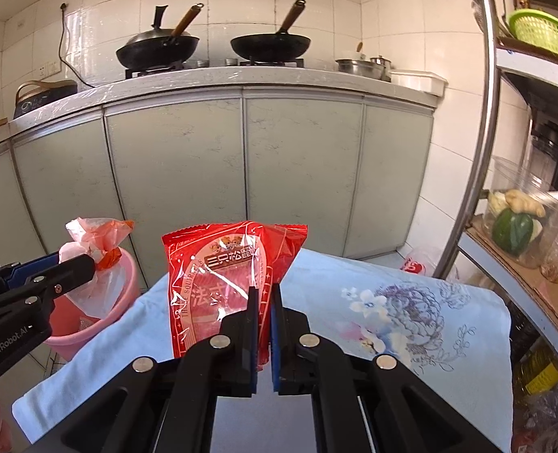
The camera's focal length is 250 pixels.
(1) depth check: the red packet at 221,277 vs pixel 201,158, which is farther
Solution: pixel 201,158
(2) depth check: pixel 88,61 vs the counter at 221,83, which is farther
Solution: pixel 88,61
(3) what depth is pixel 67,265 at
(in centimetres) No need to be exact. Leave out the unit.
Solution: 11
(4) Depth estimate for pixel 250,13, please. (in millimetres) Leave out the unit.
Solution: 875
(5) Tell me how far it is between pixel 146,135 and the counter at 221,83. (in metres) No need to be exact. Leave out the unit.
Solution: 0.24
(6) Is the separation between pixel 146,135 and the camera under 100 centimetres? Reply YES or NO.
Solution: YES
